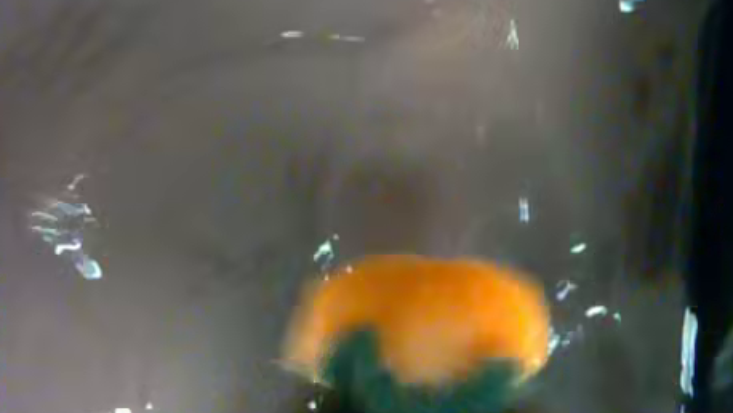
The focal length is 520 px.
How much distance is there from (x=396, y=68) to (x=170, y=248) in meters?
0.07

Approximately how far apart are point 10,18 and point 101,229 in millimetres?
51

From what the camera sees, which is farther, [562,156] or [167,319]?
[167,319]

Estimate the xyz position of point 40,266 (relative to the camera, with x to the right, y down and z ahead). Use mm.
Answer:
(-78, 14, 133)

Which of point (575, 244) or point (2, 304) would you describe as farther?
point (2, 304)

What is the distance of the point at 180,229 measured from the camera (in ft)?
0.41

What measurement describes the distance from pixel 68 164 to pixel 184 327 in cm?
4.6

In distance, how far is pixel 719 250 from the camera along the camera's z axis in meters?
0.10

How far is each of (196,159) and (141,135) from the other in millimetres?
14

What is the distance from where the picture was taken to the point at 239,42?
0.11 meters

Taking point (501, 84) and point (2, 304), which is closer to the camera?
point (501, 84)

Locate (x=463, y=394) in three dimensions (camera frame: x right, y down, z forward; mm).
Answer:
(14, 28, 76)

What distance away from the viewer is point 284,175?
4.61 inches

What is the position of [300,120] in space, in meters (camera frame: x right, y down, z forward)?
(-0.014, -0.019, 0.115)

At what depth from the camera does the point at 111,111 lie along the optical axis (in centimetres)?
12.2

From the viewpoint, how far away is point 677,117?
0.10 m

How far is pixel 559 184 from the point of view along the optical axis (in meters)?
0.11

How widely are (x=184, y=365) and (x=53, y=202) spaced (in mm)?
49

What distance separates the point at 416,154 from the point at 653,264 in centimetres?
5.6

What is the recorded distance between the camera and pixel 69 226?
12.9cm

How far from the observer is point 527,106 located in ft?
0.34
